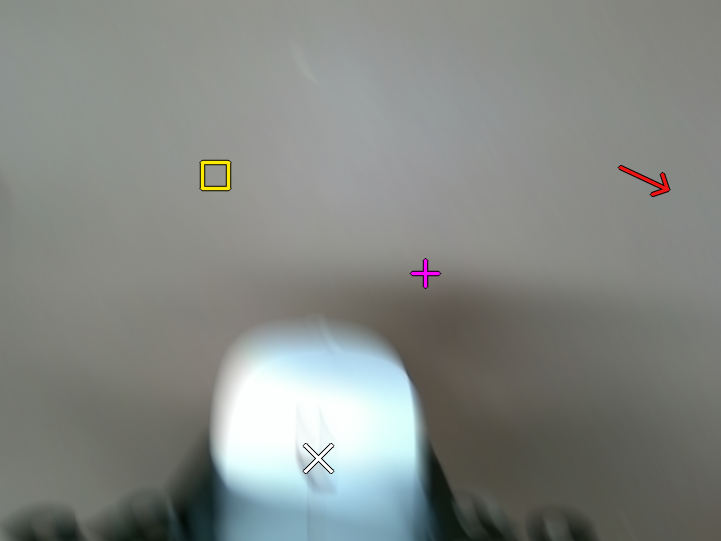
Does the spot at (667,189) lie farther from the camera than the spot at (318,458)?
Yes.

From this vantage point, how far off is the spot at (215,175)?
Approximately 0.227 m.

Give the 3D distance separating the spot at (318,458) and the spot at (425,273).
Approximately 0.110 m.

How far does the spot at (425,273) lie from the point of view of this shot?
Approximately 0.223 m.

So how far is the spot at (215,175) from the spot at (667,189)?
Approximately 0.196 m.

